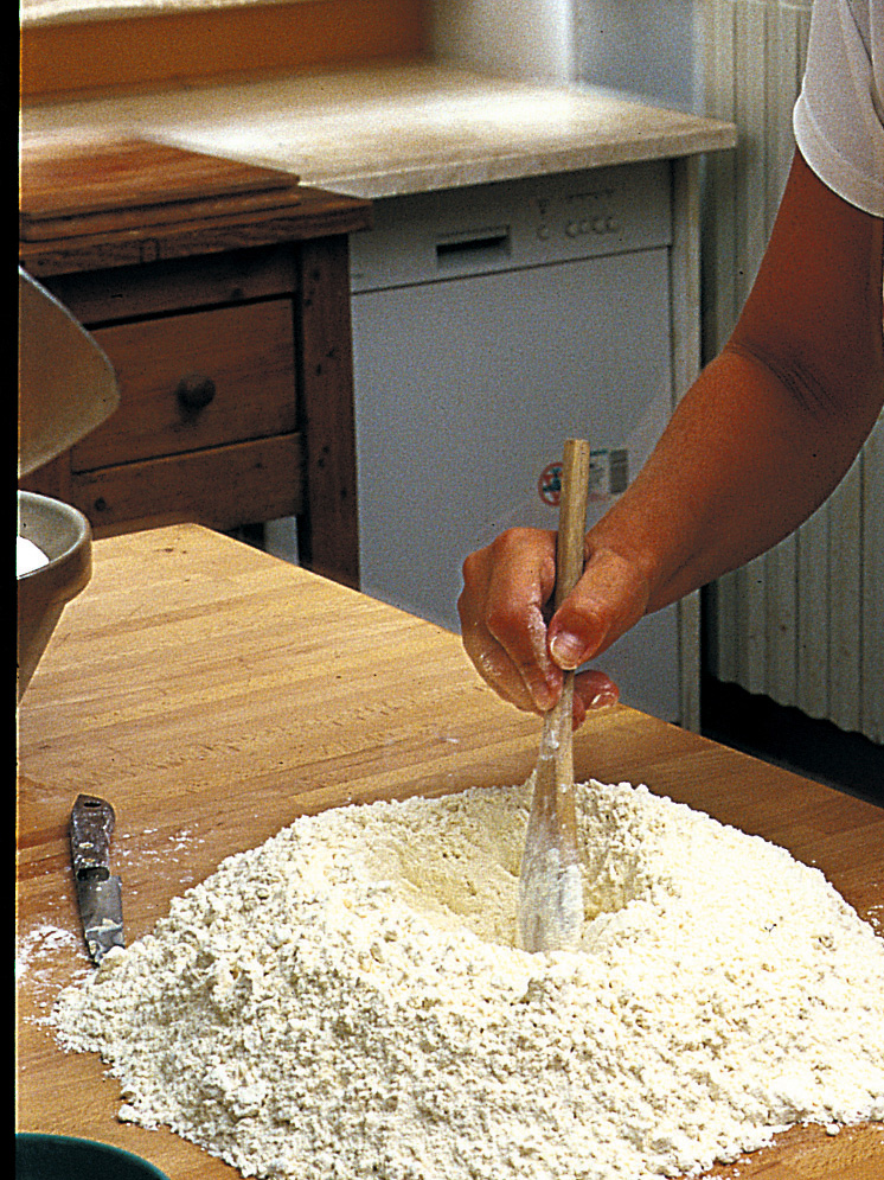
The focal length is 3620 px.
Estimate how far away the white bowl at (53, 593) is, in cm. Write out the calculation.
Endpoints: (23, 490), (23, 696)
True size: about 15.5 cm
Size in the image = 696 - 490 = 206 px
Depth = focal length * true size / size in the image = 3620 * 15.5 / 206 = 272.4 cm
